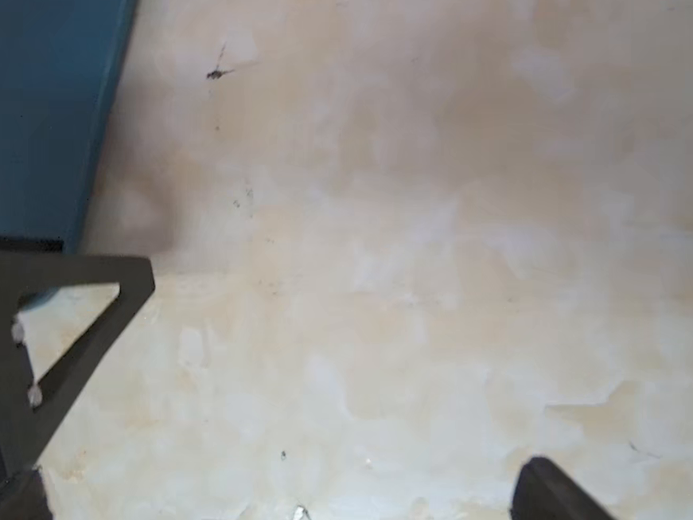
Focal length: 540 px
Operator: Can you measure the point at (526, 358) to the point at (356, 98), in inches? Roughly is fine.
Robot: 4 in.
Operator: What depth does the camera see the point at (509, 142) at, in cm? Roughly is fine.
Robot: 20 cm.
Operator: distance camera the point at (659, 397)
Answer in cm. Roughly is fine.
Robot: 19 cm.
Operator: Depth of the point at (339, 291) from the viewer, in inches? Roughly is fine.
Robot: 9 in.
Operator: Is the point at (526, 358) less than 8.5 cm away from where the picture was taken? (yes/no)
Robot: No.
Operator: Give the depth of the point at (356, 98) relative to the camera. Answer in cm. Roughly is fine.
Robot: 21 cm.
